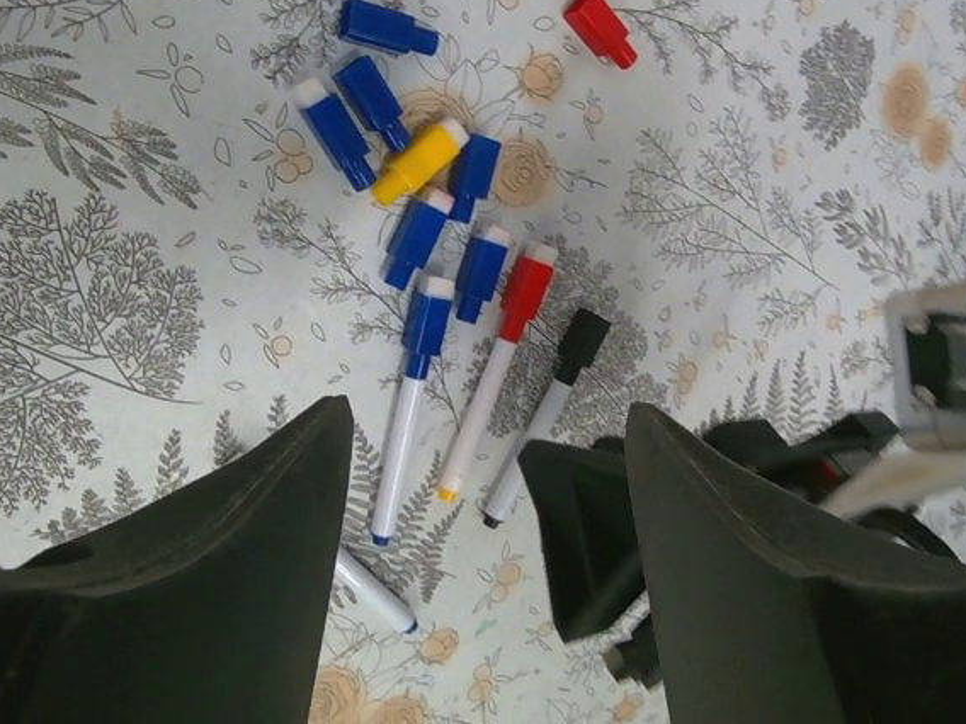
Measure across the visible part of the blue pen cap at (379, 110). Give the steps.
Physical size ≈ 3.3 cm
Edges: (351, 65), (404, 148)
Apparent size = sqrt((404 - 351)^2 + (148 - 65)^2) = 98 px
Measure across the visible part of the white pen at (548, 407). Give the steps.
Physical size ≈ 10.3 cm
Edges: (490, 525), (595, 315)
Apparent size = sqrt((595 - 490)^2 + (525 - 315)^2) = 235 px
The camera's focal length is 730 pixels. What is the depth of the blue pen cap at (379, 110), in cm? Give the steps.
Distance = focal length * physical size / apparent size = 730 * 3.3 / 98 = 24.6 cm
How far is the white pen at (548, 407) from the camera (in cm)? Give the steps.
Distance = focal length * physical size / apparent size = 730 * 10.3 / 235 = 32.0 cm
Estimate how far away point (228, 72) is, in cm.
23.7
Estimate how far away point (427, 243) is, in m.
0.272
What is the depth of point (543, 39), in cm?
28.9
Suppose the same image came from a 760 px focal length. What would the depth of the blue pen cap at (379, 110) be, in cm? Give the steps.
Distance = focal length * physical size / apparent size = 760 * 3.3 / 98 = 25.6 cm
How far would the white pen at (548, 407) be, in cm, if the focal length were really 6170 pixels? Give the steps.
Distance = focal length * physical size / apparent size = 6170 * 10.3 / 235 = 270.4 cm
